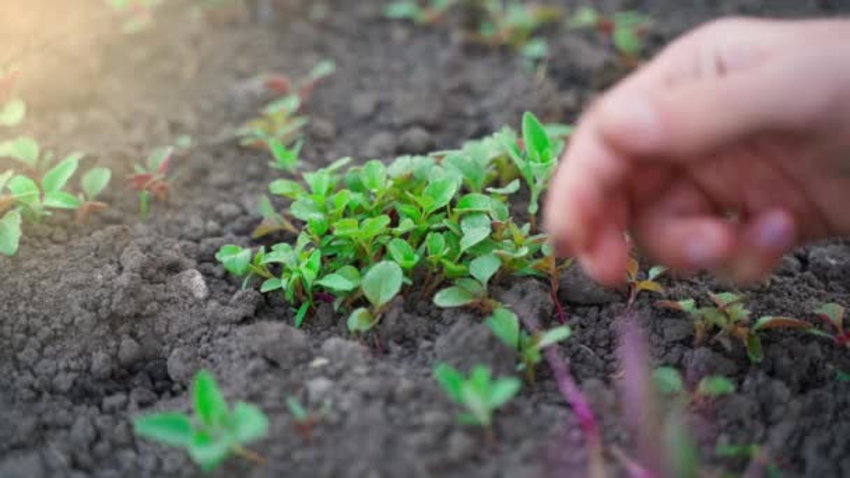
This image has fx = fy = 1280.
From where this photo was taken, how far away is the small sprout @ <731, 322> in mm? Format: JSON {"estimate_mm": 369}
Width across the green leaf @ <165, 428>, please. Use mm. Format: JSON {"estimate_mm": 8}
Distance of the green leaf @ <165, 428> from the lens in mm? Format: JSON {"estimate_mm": 322}
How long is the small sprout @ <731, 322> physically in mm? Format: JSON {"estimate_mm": 45}
